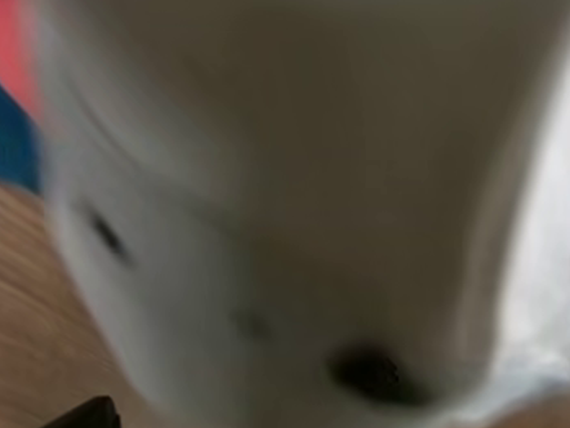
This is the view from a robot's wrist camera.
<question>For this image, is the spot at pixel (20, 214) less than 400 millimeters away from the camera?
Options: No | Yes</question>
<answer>Yes</answer>
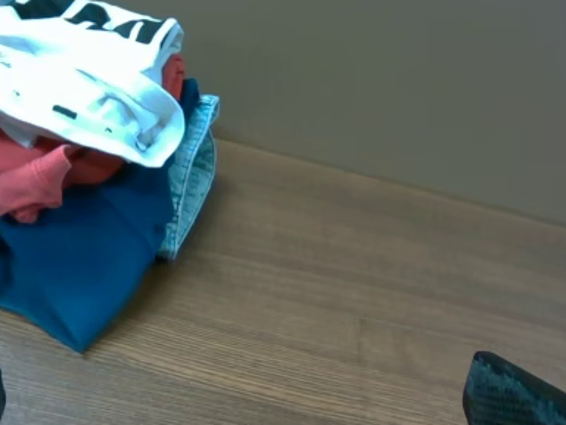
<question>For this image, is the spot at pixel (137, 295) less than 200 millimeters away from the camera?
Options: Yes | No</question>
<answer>No</answer>
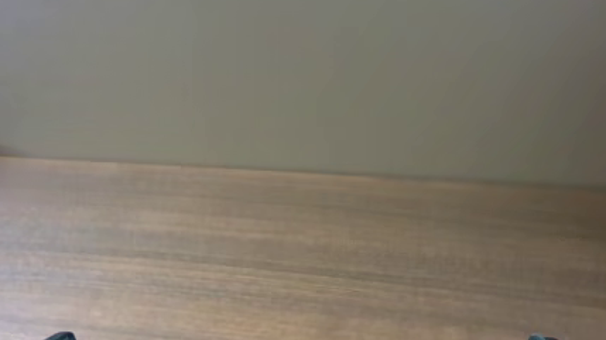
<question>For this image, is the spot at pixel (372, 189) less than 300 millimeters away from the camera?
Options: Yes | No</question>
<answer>No</answer>
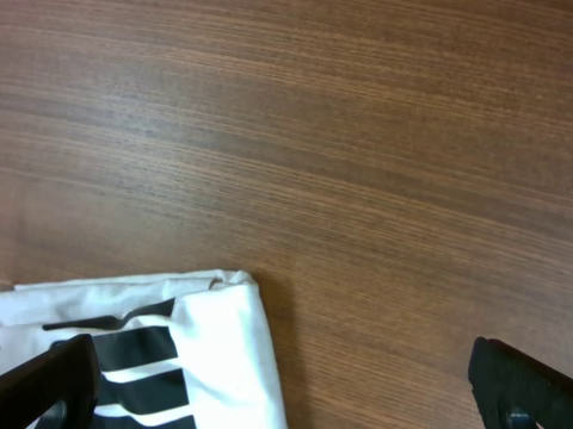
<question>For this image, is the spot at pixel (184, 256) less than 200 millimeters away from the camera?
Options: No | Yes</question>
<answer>No</answer>
